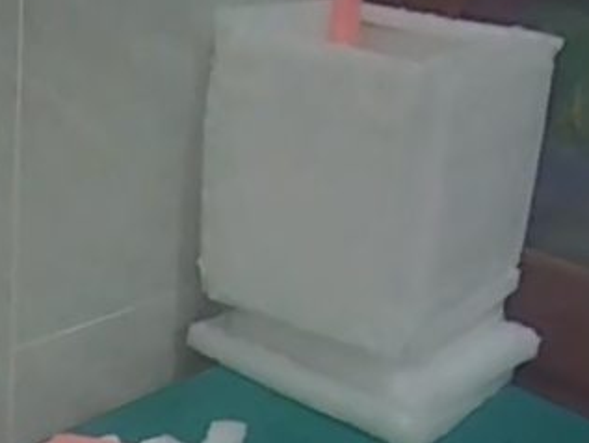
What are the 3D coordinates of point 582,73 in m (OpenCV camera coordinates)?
(0.275, -0.141, 1.037)

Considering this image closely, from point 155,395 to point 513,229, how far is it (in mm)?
347

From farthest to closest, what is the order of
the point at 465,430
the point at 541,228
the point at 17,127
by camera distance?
the point at 541,228 > the point at 465,430 > the point at 17,127

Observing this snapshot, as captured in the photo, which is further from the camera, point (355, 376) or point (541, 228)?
point (541, 228)

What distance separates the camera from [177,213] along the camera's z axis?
3.036 ft

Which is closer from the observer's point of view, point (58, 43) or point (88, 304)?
point (58, 43)

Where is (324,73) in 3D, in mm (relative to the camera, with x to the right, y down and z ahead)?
(22, -110, 806)

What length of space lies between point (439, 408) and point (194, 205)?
0.270 m

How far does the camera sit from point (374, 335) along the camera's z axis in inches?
32.93

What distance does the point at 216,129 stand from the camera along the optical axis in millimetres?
868

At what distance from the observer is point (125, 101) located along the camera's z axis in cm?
83.2

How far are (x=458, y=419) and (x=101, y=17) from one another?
1.390ft

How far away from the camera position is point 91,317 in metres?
0.877

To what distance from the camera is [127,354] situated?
920 millimetres

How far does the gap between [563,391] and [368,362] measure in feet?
0.852

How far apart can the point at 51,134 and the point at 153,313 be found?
21.3 centimetres

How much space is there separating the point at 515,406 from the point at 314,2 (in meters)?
0.391

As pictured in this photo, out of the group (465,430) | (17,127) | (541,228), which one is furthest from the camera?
(541,228)

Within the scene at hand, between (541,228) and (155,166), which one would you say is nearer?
(155,166)

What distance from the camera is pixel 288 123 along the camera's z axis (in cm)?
82.9

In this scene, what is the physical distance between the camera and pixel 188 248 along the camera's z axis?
94.1 centimetres

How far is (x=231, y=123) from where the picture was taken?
858mm

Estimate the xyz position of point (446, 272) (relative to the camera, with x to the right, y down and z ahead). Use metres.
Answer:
(0.120, 0.040, 0.844)
